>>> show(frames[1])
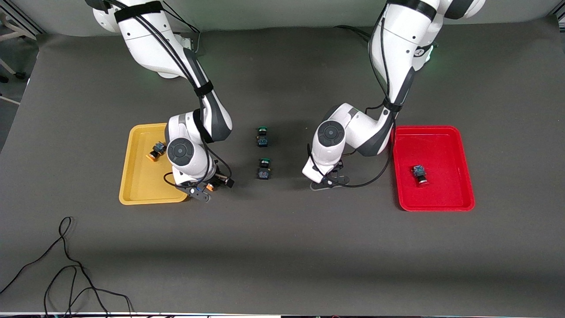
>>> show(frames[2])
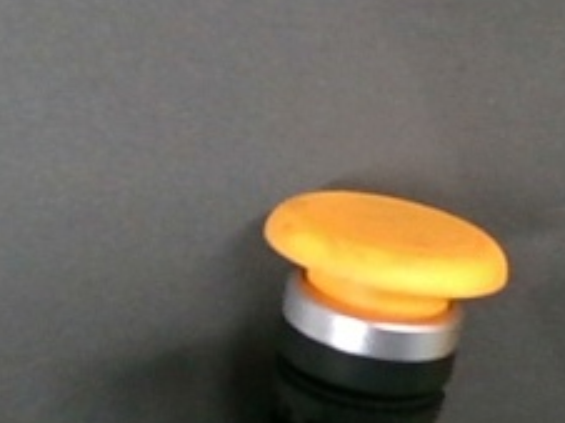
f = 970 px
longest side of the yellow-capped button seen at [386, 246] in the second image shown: 3.9 cm
